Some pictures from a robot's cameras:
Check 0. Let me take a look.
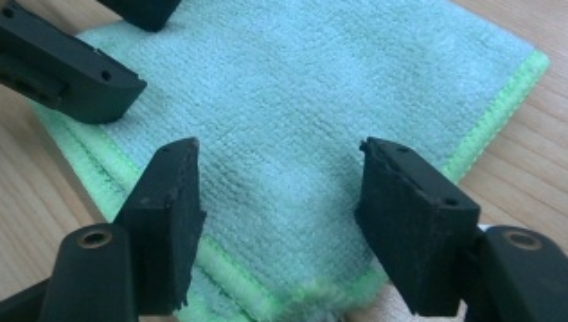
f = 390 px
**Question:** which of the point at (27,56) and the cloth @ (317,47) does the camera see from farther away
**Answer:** The cloth @ (317,47)

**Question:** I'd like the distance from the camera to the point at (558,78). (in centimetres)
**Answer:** 15.2 centimetres

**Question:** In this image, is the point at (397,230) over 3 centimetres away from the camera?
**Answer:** Yes

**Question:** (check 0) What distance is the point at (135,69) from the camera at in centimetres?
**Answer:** 11.9 centimetres

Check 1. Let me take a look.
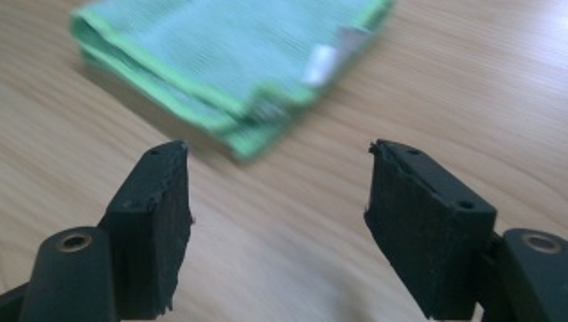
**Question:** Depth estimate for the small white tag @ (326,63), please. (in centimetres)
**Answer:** 17.9 centimetres

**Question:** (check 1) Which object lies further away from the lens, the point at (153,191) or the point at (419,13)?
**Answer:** The point at (419,13)

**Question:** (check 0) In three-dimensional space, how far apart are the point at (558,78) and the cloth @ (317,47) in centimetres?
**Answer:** 9.5 centimetres

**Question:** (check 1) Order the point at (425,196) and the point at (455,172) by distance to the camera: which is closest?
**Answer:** The point at (425,196)

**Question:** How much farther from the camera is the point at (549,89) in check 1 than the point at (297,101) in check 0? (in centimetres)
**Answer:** 8.2 centimetres

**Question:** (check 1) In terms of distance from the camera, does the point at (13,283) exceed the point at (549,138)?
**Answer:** No

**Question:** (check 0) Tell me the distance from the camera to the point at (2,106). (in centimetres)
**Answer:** 13.3 centimetres

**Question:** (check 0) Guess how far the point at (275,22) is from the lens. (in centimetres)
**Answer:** 13.0 centimetres

